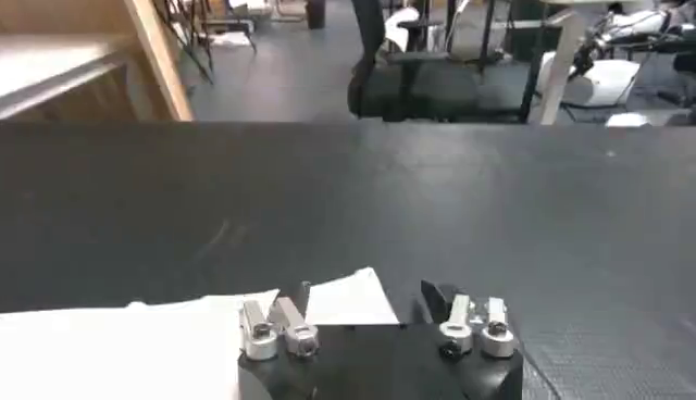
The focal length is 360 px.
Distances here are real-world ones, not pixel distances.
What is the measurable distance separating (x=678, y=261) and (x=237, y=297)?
0.31 meters

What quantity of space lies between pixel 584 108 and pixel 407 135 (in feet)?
7.87

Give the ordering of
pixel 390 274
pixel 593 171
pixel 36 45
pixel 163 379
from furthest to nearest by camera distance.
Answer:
pixel 36 45 > pixel 593 171 > pixel 390 274 > pixel 163 379

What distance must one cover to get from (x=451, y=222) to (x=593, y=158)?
0.20 meters

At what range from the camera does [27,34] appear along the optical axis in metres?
1.16

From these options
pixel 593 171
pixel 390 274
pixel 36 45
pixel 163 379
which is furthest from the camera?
pixel 36 45

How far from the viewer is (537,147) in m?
0.39

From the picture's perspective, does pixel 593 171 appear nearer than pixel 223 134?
Yes

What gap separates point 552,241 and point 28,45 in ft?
4.57

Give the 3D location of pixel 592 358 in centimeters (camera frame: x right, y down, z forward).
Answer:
(13.7, 8.7, 19.8)

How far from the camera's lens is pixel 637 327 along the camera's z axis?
8.35 inches

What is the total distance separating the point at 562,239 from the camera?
0.904 feet

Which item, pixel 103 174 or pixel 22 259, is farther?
pixel 103 174

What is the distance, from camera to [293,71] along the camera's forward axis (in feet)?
11.11

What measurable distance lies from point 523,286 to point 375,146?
22.8 cm

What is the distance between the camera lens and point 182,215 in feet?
1.05

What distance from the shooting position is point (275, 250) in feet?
0.92

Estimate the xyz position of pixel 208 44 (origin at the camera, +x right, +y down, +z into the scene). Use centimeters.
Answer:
(-163.0, -184.1, 402.9)

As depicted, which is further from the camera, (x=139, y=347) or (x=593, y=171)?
(x=593, y=171)

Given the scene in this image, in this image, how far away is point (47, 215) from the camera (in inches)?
12.97

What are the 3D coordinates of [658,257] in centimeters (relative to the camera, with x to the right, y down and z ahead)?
(22.6, 3.8, 25.7)

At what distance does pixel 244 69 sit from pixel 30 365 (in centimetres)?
368.6

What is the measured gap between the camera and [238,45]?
4.24 m
